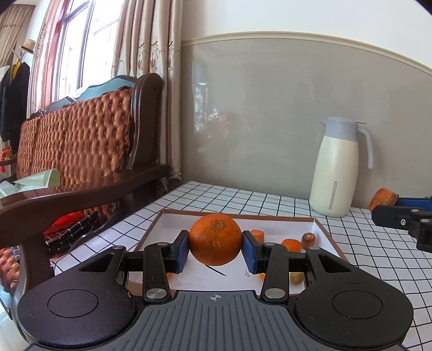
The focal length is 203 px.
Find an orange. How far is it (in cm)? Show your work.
Pixel: (215, 238)
Opposite edges: (215, 213), (215, 266)
Apparent size = 266 - 213 = 53 px
Physical size: about 3.7 cm
Distance = focal length * physical size / apparent size = 203 * 3.7 / 53 = 14.2 cm
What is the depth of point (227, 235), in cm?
13.2
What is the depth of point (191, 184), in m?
0.71
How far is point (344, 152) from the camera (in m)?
0.44
